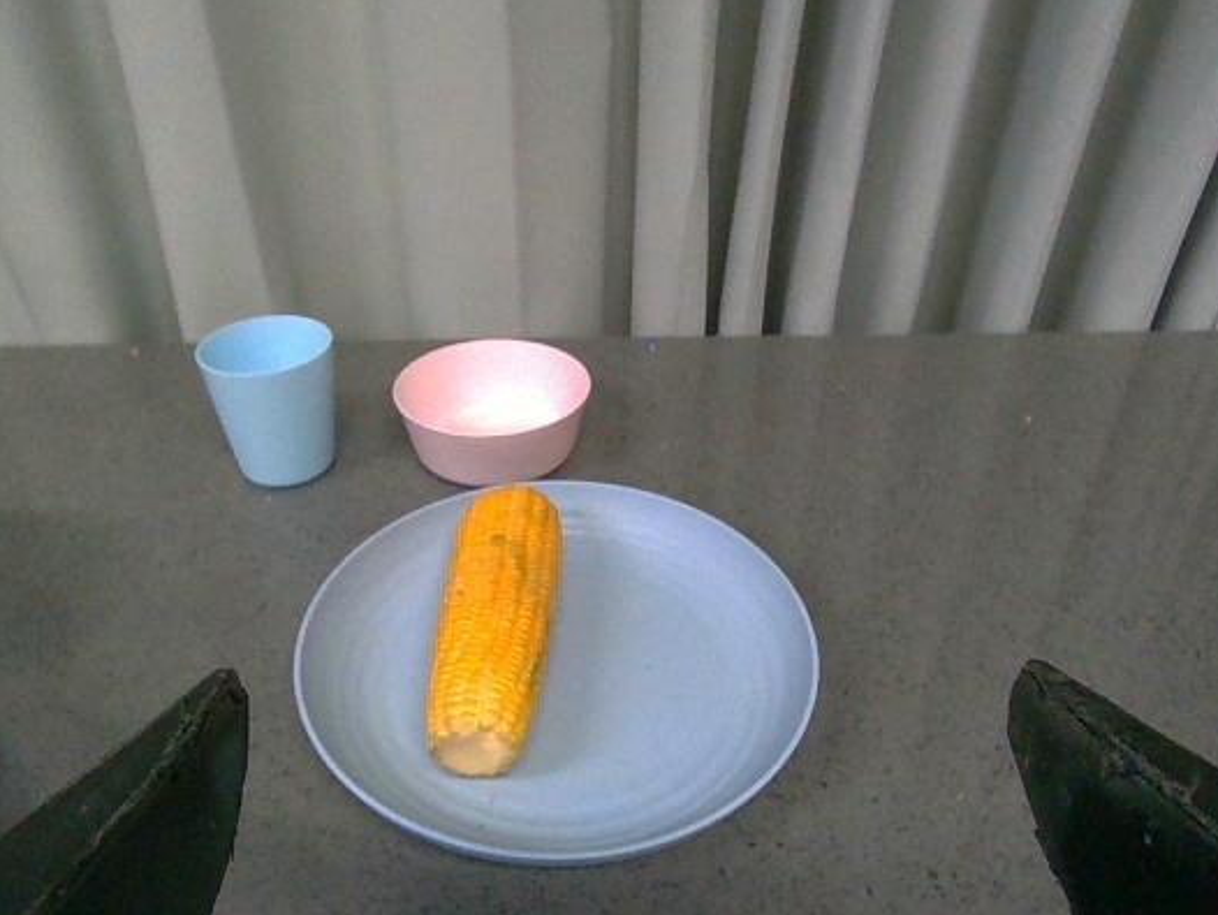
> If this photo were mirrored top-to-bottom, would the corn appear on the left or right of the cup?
Right
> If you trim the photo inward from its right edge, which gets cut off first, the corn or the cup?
The corn
